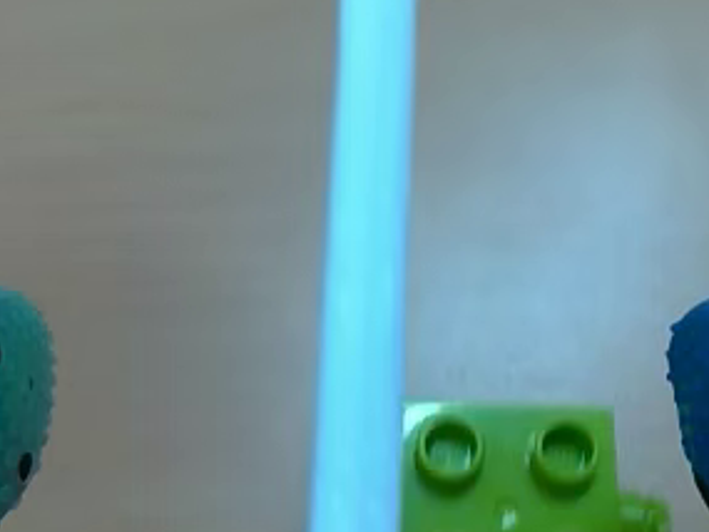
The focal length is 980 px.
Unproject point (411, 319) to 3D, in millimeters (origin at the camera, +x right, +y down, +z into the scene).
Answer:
(10, 9, 170)

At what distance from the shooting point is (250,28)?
0.666 ft

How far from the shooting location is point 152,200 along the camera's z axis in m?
0.184

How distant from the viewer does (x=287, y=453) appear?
160 millimetres

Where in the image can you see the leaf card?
[364, 212]

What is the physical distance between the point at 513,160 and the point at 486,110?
0.013 m

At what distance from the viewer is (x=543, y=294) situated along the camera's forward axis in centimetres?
17.1

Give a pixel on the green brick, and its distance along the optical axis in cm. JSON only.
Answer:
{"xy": [511, 520], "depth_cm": 13.7}

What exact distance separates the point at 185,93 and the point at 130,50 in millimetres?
16

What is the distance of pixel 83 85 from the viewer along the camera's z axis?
19.8cm

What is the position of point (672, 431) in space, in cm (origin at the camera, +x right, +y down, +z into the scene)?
(5.4, 2.8, 15.9)

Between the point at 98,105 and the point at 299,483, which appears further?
the point at 98,105

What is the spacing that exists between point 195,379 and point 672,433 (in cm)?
8.1

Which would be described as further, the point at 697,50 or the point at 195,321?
the point at 697,50

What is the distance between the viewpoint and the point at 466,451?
14.1 cm

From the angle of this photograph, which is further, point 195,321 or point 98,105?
point 98,105

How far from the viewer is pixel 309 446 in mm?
161

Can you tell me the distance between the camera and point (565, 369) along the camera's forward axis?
164mm

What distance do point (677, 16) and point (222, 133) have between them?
0.097 metres
